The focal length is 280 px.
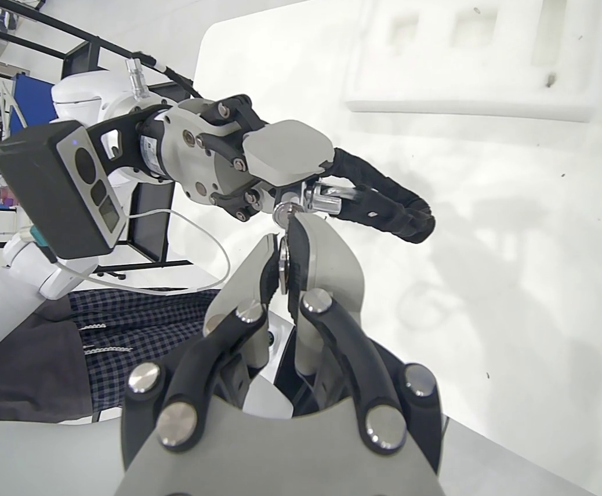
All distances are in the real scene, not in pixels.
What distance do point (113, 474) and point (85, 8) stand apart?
13.764ft

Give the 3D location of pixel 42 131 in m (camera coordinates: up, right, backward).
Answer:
(0.053, -0.120, -0.116)

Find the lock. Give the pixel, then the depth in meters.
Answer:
(316,204), 0.160 meters

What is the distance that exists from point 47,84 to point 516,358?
2241 millimetres

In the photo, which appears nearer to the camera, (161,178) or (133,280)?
(161,178)

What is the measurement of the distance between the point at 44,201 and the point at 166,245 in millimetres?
1057

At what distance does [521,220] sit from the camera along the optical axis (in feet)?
1.106

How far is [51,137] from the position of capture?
11.1 cm

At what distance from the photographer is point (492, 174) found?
0.352m

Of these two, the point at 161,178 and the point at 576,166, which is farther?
the point at 576,166

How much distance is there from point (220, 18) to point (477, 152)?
5.460 ft

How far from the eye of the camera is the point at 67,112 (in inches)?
9.09

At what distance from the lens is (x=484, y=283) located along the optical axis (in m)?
0.364

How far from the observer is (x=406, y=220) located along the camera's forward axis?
18.6 cm

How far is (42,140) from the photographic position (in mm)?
108

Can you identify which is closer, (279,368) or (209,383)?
(209,383)

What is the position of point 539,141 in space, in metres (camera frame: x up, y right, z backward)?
(0.128, 0.289, -0.321)

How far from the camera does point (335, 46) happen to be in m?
0.467
